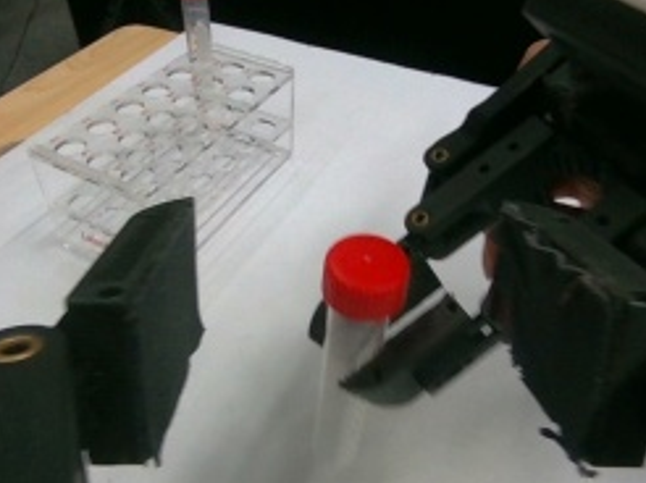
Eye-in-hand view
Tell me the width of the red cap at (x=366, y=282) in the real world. around 2.0 centimetres
